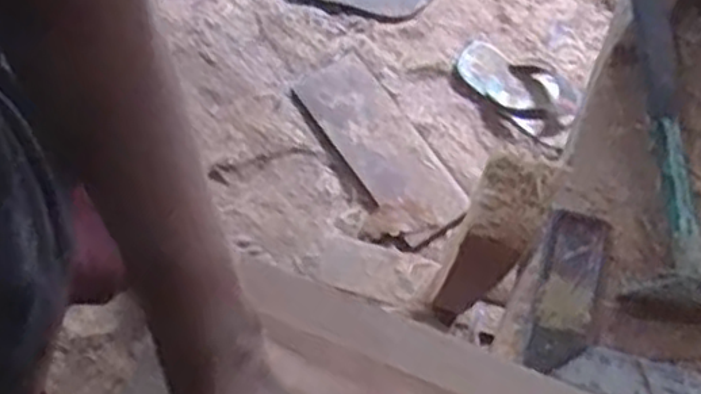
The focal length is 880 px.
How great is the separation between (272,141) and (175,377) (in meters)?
0.983

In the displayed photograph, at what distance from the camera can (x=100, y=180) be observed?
45.3 cm

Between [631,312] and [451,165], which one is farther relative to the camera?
[451,165]

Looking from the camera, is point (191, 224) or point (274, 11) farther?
point (274, 11)

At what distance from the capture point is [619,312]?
1.954 ft

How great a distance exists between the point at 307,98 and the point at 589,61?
458 millimetres

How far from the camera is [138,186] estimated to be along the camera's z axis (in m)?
0.446

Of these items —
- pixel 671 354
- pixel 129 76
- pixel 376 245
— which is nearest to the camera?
pixel 129 76

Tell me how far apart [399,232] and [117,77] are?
3.127 feet

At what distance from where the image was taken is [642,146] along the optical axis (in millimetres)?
625

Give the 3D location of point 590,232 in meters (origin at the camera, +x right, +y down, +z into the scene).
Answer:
(0.167, 0.024, 0.604)

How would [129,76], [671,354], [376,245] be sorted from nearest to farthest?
[129,76], [671,354], [376,245]

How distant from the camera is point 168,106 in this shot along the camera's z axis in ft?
1.414

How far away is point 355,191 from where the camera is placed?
1.382 metres

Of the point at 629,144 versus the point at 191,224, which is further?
the point at 629,144

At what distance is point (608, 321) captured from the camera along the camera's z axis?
594mm

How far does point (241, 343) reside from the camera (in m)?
0.447

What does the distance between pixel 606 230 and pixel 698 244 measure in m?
0.062

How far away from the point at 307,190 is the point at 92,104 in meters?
0.956

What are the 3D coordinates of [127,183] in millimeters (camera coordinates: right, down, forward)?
(-113, -7, 448)

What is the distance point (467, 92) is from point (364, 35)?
0.192 m

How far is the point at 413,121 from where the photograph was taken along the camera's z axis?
1.409 metres

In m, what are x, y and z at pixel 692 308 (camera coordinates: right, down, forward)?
(0.230, 0.075, 0.583)
